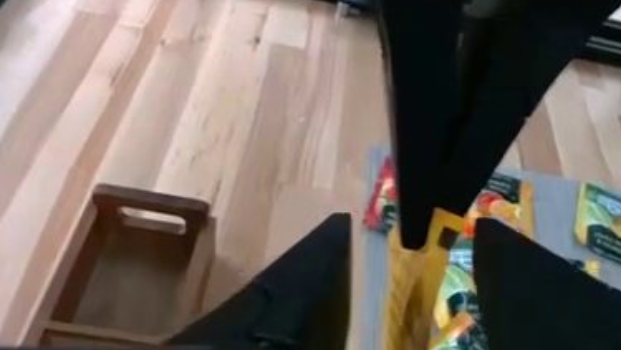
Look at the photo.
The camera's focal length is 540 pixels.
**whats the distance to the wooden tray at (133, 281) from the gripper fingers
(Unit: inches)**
Roughly 11.8 in

